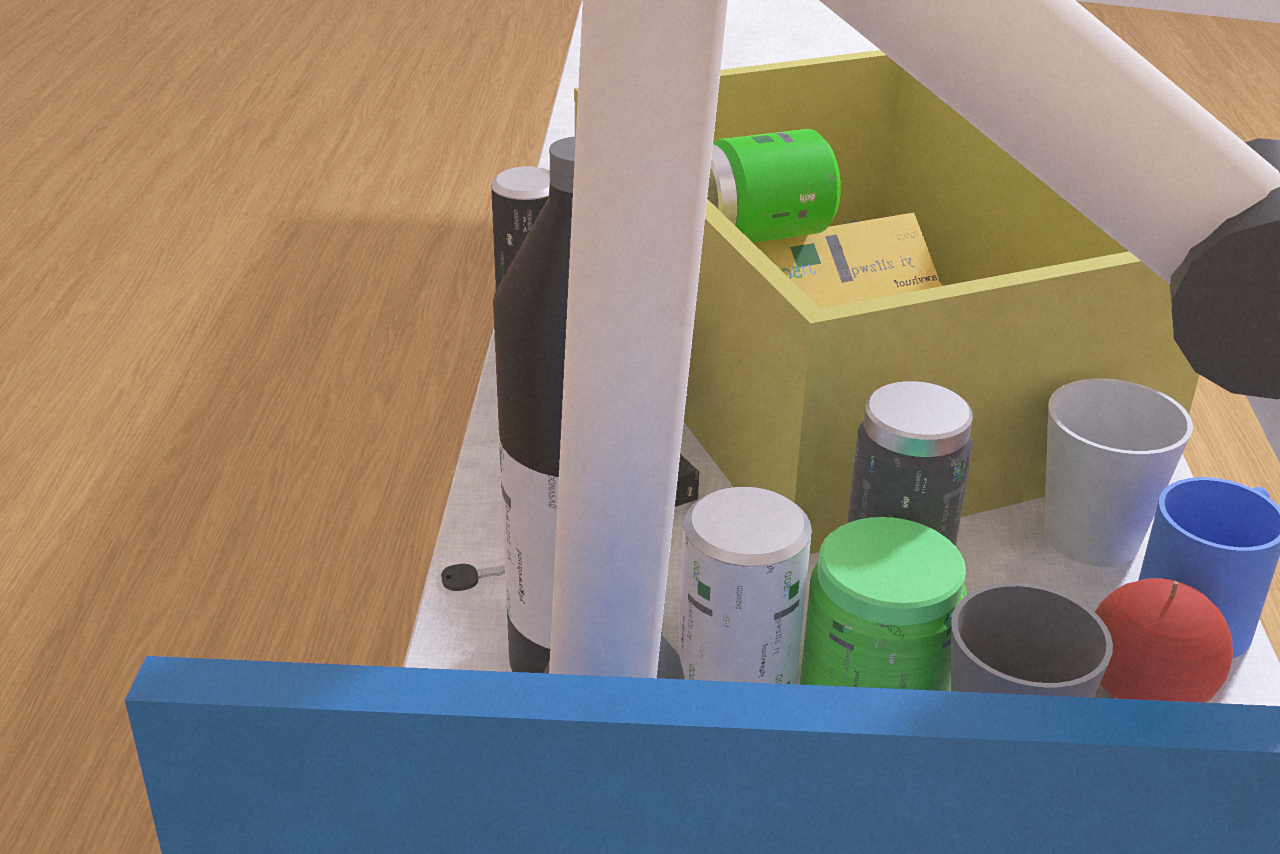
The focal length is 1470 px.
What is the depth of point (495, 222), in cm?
108.9
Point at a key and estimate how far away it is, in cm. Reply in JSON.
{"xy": [467, 576], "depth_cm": 90.1}
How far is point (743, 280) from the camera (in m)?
0.909
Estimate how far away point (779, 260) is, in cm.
105.8
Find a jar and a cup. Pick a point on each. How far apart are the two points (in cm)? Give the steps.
Jar: pixel (882, 607), depth ~ 73.9 cm
Cup: pixel (1103, 480), depth ~ 88.0 cm
Difference across the image ~ 16.7 cm
Depth difference = 88.0 - 73.9 = 14.1 cm
Straight-line distance = sqrt(difference across the image**2 + depth difference**2) = sqrt(16.7**2 + 14.1**2) = 21.9 cm
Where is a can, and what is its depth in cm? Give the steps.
Location: (743, 587)
Edges: (681, 581), (805, 587)
Size in pixels = sqrt((805 - 681)**2 + (587 - 581)**2) = 124 px
Physical size ~ 6.4 cm
Distance from the camera = focal length * physical size / size in pixels = 1470 * 6.4 / 124 = 75.9 cm
